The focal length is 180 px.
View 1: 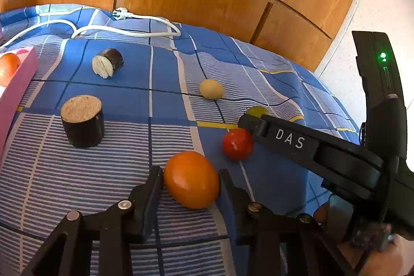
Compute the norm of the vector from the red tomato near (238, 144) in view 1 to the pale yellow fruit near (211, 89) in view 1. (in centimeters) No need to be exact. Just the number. 8
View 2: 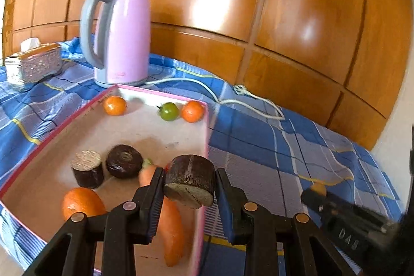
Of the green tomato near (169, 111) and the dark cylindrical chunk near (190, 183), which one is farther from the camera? green tomato
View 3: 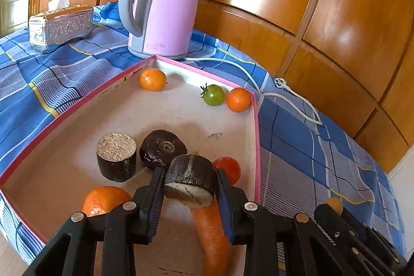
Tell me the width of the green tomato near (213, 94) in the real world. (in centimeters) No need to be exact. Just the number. 4
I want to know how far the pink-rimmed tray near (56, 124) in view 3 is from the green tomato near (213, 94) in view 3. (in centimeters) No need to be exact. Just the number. 20
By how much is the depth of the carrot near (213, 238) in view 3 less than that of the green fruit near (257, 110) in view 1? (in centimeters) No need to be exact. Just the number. 8
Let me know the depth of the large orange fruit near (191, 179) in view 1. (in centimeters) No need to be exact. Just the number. 10
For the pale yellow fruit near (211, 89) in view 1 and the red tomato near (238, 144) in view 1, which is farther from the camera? pale yellow fruit
